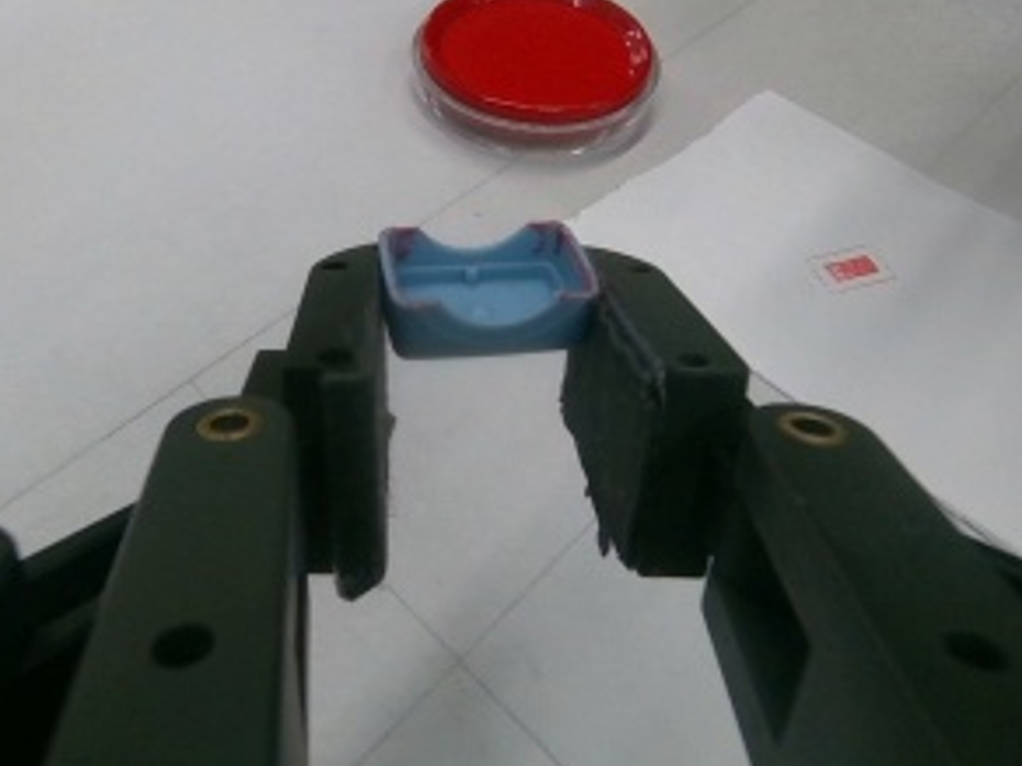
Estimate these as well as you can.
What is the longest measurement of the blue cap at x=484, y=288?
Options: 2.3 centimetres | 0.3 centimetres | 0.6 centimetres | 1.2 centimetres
2.3 centimetres
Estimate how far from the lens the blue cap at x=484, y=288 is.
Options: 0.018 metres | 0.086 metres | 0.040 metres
0.086 metres
